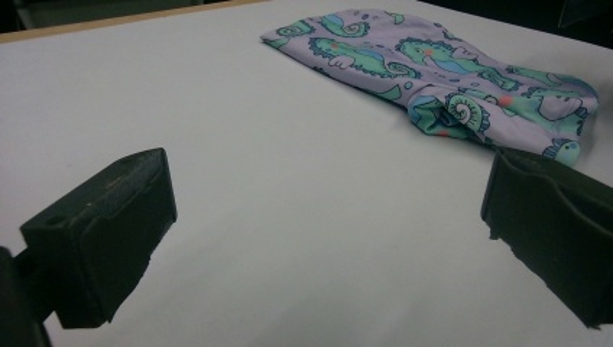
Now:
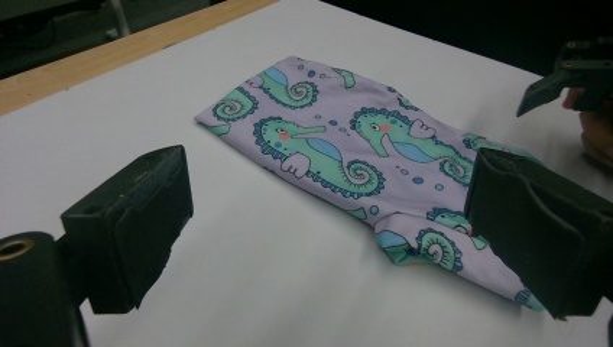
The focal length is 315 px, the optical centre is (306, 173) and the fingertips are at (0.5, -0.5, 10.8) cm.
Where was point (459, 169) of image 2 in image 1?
[497, 81]
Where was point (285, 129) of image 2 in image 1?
[336, 44]
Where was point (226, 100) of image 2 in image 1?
[288, 26]
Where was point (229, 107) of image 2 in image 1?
[290, 30]
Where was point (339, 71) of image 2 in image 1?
[390, 14]
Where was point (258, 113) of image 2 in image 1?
[314, 34]
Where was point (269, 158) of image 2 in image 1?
[319, 58]
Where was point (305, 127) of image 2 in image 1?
[354, 46]
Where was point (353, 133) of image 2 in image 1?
[397, 52]
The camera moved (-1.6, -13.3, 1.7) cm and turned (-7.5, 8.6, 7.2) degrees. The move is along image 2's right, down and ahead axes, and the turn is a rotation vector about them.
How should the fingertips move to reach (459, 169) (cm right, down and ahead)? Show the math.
Match in image 1: (497, 81)
Lens distortion: small
With the camera's turn undone = (497, 81) rotated by (7.5, -8.6, -7.2) degrees = (430, 23)
Shift in y = 23 - 169 = -146 px
Pixels from centre = 23 - 173 = -150 px
Depth = (focal length × move down - pixels from centre × move ahead) / shift = (315 × (-13.3) - (-150) × 1.7) / (-146) = (-4189.5 - (-255)) / (-146) = -3934.5 / (-146) = 26.9 cm
Right of the camera = (x - centre x) × depth / focal length = (459 - 306) × 26.9 / 315 = 13.1 cm
Down from the camera = (y - centre y) × depth / focal length = (169 - 173) × 26.9 / 315 = -0.3 cm
Offset = (right, down, depth) - fingertips = (13.1, -0.3, 26.9) - (0.5, -0.5, 10.8) = (12.6, 0.2, 16.1) cm
Between the fingers? no
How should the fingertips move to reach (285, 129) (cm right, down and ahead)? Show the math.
Match in image 1: (336, 44)
Lens distortion: small
With the camera's turn undone = (336, 44) rotated by (7.5, -8.6, -7.2) degrees = (269, -7)
Shift in y = -7 - 129 = -136 px
Pixels from centre = -7 - 173 = -180 px
Depth = (focal length × move down - pixels from centre × move ahead) / shift = (315 × (-13.3) - (-180) × 1.7) / (-136) = (-4189.5 - (-306)) / (-136) = -3883.5 / (-136) = 28.6 cm
Right of the camera = (x - centre x) × depth / focal length = (285 - 306) × 28.6 / 315 = -1.9 cm
Down from the camera = (y - centre y) × depth / focal length = (129 - 173) × 28.6 / 315 = -4.0 cm
Offset = (right, down, depth) - fingertips = (-1.9, -4.0, 28.6) - (0.5, -0.5, 10.8) = (-2.4, -3.5, 17.8) cm
Between the fingers? no
